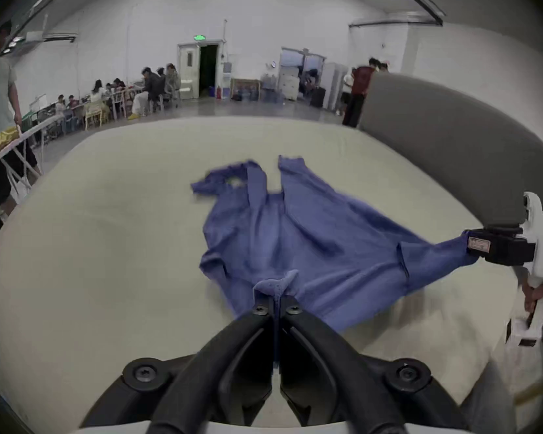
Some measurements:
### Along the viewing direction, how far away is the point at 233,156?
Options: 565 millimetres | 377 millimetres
565 millimetres

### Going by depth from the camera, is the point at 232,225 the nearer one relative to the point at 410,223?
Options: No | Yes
Yes

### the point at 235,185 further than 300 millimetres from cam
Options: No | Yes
Yes

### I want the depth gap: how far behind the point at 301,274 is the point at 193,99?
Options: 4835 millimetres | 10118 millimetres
4835 millimetres

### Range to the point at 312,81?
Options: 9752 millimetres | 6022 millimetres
6022 millimetres

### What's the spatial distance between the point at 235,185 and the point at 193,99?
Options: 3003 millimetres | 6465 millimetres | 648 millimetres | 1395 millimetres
6465 millimetres

